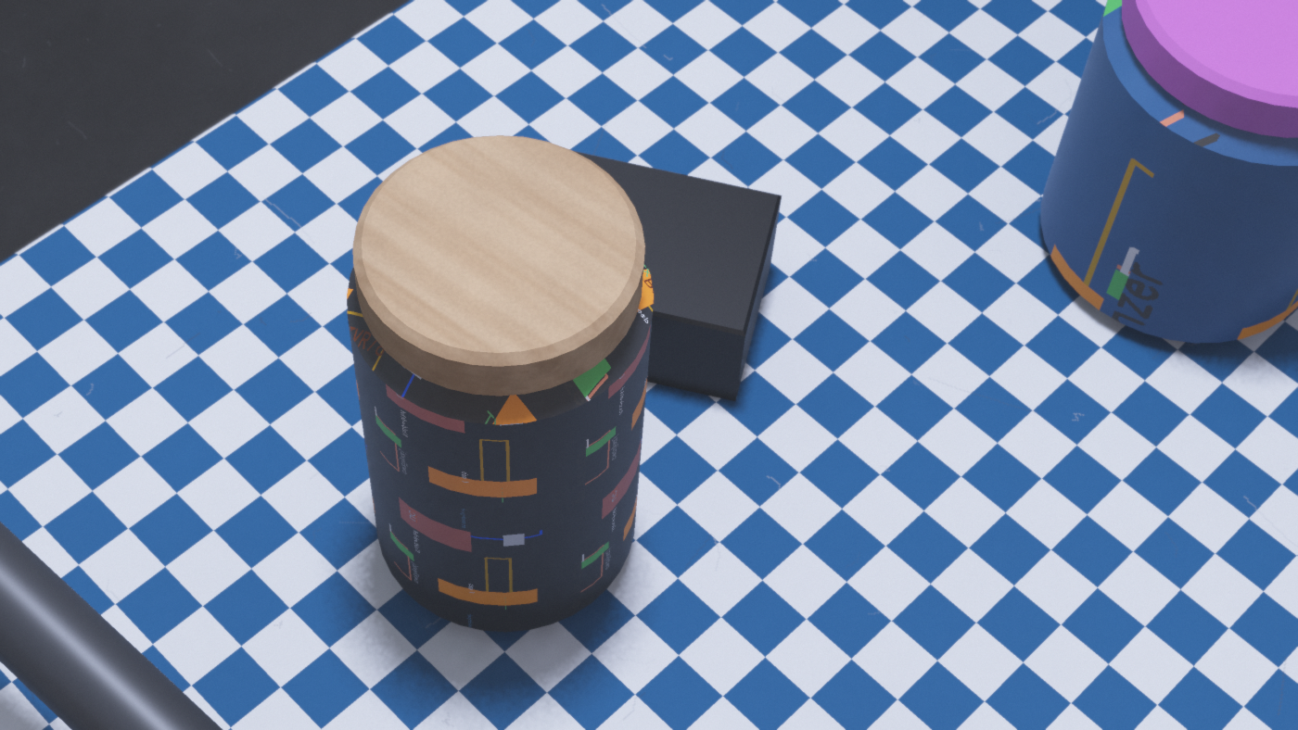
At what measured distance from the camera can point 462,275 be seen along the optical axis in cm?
41.3

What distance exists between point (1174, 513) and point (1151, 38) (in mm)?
130

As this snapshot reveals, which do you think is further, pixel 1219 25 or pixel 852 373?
pixel 852 373

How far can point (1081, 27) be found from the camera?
63.5 cm

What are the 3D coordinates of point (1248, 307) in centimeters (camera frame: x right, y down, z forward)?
(16.7, -1.6, 54.6)

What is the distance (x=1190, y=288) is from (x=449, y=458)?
0.737ft

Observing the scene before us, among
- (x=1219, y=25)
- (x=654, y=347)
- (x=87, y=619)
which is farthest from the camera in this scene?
(x=654, y=347)

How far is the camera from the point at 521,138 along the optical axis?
1.429 ft

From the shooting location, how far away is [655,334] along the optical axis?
529 millimetres

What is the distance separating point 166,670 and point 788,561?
6.38 inches

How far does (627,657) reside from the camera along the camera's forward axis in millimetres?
501

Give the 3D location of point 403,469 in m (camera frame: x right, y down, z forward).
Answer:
(-0.056, 0.024, 0.446)

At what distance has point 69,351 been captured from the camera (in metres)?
0.546

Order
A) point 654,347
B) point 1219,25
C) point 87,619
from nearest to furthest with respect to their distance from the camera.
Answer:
point 87,619 < point 1219,25 < point 654,347

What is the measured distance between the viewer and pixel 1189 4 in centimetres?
49.7

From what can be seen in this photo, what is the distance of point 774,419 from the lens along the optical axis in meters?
0.544

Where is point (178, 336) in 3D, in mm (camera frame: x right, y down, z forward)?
(-132, -8, 551)

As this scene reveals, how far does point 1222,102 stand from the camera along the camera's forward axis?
48.7 centimetres

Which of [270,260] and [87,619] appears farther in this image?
[270,260]

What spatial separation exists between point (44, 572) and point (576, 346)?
13.0 centimetres

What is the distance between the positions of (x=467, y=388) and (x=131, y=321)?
7.04 inches

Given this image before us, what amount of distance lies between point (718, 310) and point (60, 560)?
18.4 centimetres
